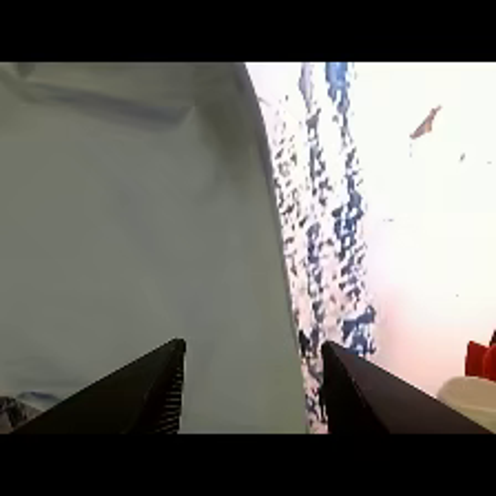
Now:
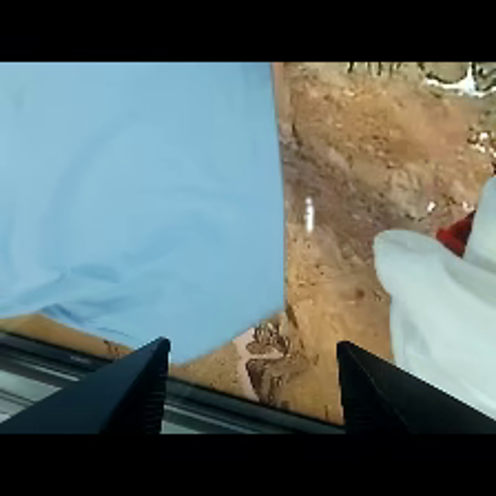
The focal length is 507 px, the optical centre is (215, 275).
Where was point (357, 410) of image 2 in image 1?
on the gripper
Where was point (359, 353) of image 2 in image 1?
on the gripper
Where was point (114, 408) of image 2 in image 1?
on the gripper
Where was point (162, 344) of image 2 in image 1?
on the gripper
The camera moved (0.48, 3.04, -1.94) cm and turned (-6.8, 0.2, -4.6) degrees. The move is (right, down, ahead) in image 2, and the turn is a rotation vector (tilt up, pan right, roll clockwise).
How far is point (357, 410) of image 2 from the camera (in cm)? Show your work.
Same point in image 1: it moves with the camera, so can't triangulate
Depth ≈ 14.6 cm
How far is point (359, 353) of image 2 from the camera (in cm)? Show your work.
Same point in image 1: it moves with the camera, so can't triangulate
Depth ≈ 15.2 cm
